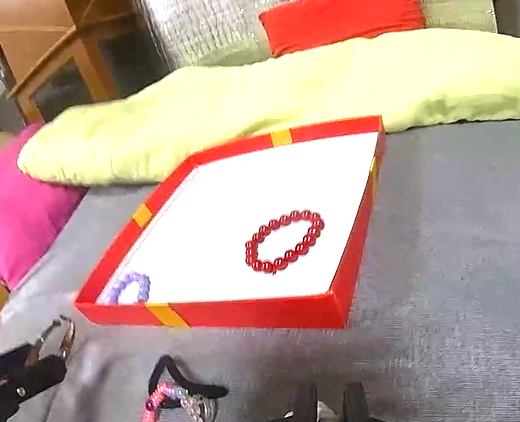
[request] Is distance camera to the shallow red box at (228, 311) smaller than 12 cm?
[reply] no
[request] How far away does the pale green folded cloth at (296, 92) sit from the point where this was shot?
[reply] 45.3 cm
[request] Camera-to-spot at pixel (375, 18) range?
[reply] 74.3 cm
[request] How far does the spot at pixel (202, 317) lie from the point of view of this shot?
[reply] 22.5 cm
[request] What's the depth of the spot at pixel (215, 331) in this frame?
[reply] 22.6 cm
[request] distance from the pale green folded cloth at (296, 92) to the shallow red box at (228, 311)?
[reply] 33.4 cm
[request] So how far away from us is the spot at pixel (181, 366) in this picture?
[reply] 21.3 cm
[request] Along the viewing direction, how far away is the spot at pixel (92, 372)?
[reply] 24.8 cm
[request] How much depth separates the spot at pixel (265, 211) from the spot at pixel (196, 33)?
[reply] 68.0 cm
